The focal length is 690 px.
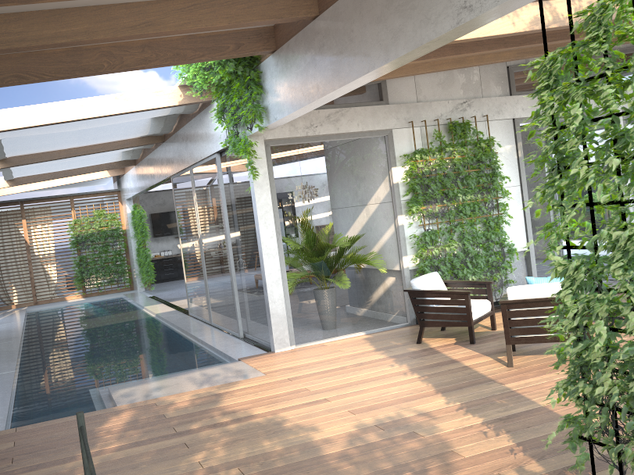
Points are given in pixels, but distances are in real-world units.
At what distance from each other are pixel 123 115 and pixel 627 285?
27.0ft

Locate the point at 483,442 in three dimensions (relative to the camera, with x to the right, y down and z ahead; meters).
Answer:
(1.12, 1.38, 4.72)

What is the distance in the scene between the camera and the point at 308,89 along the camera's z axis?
6.56 metres

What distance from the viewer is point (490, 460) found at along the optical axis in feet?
14.4

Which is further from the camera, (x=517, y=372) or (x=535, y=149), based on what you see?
(x=535, y=149)

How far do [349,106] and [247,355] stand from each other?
3.48 m

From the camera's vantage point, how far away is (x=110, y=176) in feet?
64.3

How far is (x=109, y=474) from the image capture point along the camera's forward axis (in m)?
4.94

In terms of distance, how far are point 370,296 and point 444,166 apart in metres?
2.01

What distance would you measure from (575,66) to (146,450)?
4.09 metres

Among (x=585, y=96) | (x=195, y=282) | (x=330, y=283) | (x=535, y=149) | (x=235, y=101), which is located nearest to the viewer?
(x=585, y=96)

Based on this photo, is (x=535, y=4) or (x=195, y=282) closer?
(x=535, y=4)

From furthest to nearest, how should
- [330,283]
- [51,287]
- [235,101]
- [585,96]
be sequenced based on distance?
1. [51,287]
2. [330,283]
3. [235,101]
4. [585,96]

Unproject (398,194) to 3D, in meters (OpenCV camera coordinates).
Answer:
(1.09, -0.57, 9.33)

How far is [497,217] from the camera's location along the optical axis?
975 centimetres

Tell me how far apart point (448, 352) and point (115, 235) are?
15.2 meters

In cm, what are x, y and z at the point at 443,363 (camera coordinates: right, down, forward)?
(128, 127, 704)

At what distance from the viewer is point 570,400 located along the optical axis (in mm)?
3989

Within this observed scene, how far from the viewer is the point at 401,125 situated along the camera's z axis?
9335 mm

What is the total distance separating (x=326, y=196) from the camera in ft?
29.4

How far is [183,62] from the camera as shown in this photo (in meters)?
6.92

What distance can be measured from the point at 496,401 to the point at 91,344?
812 centimetres
